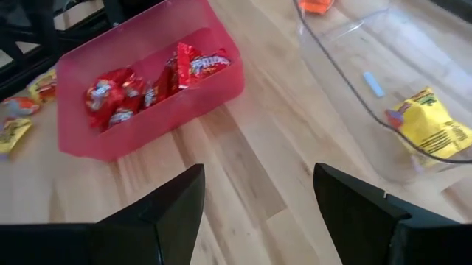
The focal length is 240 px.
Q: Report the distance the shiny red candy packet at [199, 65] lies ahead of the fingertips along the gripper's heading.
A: Measured along the approach axis, the fingertips are short of the shiny red candy packet at [199, 65] by 262 mm.
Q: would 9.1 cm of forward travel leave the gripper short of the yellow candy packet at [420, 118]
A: yes
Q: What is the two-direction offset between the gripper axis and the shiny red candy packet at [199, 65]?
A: To center the shiny red candy packet at [199, 65] on the tool axis, the gripper moves 71 mm left and 25 mm up.
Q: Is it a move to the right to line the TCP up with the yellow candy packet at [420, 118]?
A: yes
